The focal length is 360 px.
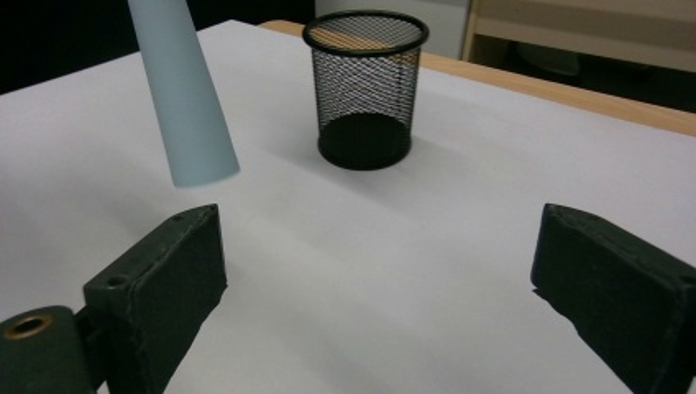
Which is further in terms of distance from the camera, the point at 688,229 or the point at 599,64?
the point at 599,64

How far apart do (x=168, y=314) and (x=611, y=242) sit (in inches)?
3.54

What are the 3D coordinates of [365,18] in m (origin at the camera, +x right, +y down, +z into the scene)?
(0.014, -0.141, 0.283)

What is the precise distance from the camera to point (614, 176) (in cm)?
27.5

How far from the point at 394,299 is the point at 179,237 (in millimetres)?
152

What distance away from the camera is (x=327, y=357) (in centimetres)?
17.9

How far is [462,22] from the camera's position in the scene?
1343 millimetres

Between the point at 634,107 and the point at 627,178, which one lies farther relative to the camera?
the point at 634,107

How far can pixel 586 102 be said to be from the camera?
39.6cm

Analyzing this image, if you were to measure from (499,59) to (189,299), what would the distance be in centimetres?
199.0

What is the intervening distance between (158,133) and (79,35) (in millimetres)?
563

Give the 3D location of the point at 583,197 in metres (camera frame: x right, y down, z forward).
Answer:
(0.172, 0.001, 0.258)

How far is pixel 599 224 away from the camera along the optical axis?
8.0 cm

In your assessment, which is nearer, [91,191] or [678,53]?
[91,191]

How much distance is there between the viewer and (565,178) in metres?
0.275

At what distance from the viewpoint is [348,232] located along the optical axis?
0.242 metres

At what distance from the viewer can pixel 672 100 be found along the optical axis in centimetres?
150.8

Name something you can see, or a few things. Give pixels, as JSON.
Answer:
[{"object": "black mesh cup", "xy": [366, 87]}]
